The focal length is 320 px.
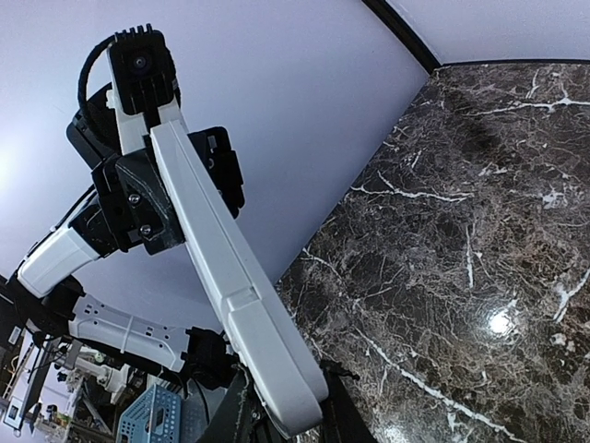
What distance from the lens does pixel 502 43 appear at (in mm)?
420

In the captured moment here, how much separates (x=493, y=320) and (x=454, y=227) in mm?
145

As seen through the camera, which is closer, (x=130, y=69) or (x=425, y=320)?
(x=130, y=69)

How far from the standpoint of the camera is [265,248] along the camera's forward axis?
68.7 centimetres

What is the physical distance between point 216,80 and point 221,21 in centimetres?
12.1

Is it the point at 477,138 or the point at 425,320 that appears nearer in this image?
the point at 425,320

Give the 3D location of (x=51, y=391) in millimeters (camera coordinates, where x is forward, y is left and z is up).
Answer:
(2763, 2907, -2094)

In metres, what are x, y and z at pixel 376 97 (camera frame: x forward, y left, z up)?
(0.642, -0.200, 0.275)

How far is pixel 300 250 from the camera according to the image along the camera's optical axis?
2.337 feet

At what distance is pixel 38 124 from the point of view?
18.49 inches

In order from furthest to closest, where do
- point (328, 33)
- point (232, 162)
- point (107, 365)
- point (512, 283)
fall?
point (107, 365)
point (328, 33)
point (512, 283)
point (232, 162)

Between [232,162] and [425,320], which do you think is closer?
[232,162]

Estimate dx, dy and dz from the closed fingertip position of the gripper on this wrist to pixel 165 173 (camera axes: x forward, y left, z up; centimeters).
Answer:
(2.8, 5.0, 7.2)

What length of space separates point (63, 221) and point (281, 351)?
360mm

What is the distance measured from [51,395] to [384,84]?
4.39 m

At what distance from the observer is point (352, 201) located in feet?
1.98

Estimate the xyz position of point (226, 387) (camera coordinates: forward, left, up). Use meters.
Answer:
(0.488, 0.103, -0.284)

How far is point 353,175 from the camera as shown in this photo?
68.7cm

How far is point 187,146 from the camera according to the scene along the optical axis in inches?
4.93

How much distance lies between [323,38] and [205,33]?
0.781ft

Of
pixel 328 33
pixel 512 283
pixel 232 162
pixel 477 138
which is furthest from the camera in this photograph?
pixel 328 33

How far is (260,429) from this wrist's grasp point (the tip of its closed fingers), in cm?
45.2

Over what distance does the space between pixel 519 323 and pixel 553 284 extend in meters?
0.05

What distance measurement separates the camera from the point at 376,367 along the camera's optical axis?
1.171ft

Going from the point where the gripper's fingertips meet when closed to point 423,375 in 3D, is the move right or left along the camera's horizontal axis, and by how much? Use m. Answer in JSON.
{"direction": "right", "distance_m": 0.152}

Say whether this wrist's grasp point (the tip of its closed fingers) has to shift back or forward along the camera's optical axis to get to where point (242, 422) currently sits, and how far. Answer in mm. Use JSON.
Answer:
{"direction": "back", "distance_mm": 28}

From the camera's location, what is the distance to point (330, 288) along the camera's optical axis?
0.52 metres
